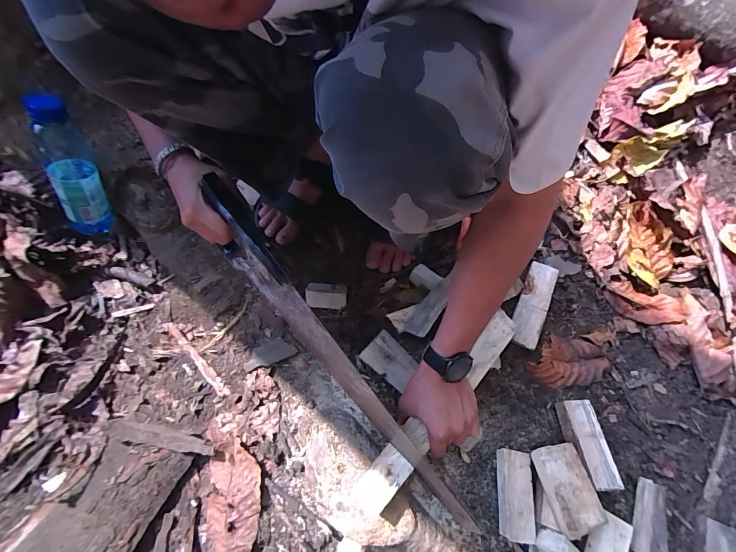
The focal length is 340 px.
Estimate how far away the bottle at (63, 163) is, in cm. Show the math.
Opposite edges: (43, 93), (95, 234)
Actual size ≈ 23.7 cm
Size in the image = √((95 - 43)² + (234 - 93)²) = 150 px
Depth = focal length · actual size / size in the image = 340 · 23.7 / 150 = 53.7 cm
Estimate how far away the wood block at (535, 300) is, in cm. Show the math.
Opposite edges: (546, 264), (520, 346)
Actual size ≈ 14.5 cm
Size in the image = √((546 - 520)² + (346 - 264)²) = 86 px
Depth = focal length · actual size / size in the image = 340 · 14.5 / 86 = 57.3 cm
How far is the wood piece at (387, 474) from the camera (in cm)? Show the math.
Opposite edges: (425, 427), (359, 508)
Actual size ≈ 13.3 cm
Size in the image = √((425 - 359)² + (508 - 427)²) = 104 px
Depth = focal length · actual size / size in the image = 340 · 13.3 / 104 = 43.5 cm
